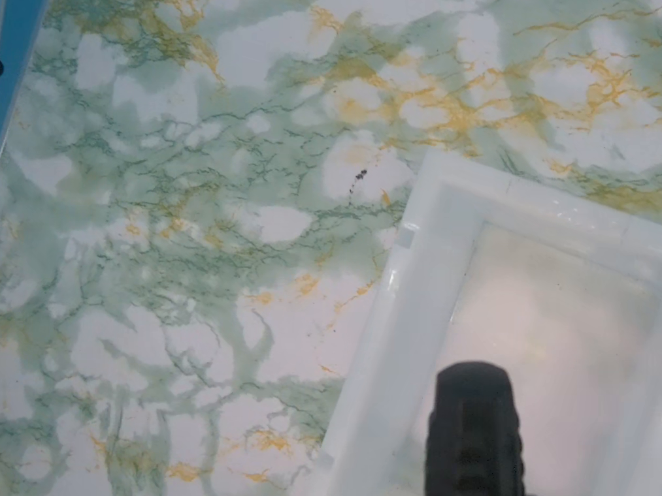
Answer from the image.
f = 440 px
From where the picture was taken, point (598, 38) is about 21.4 centimetres away.
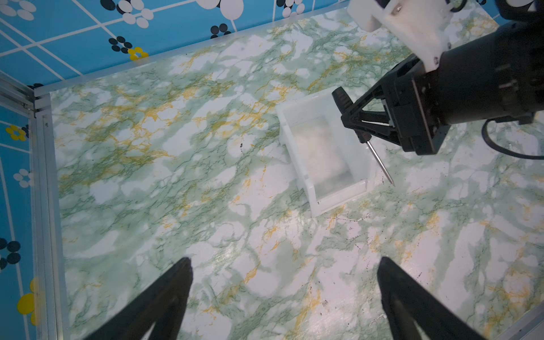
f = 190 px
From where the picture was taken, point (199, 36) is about 46.0 centimetres away.
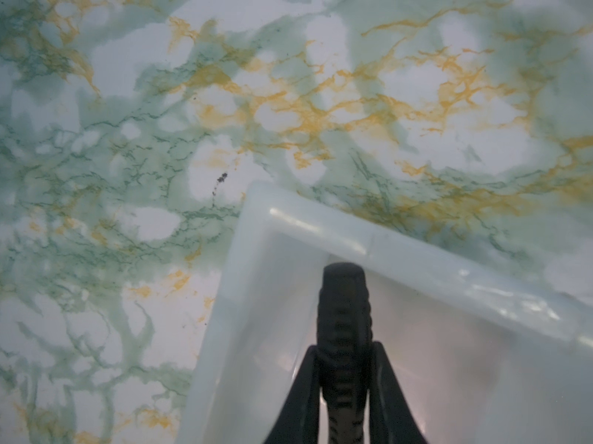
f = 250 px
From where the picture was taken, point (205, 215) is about 17.6 centimetres away.
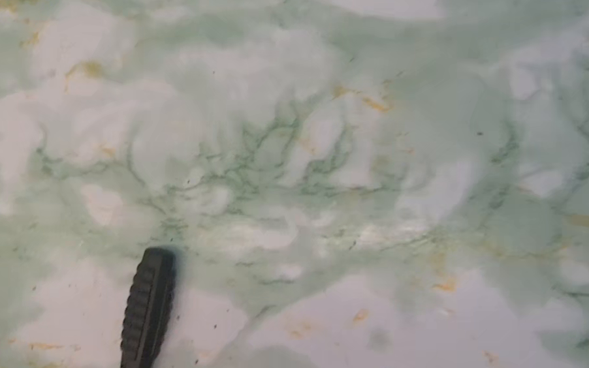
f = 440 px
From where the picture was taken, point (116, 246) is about 20.2 centimetres away.
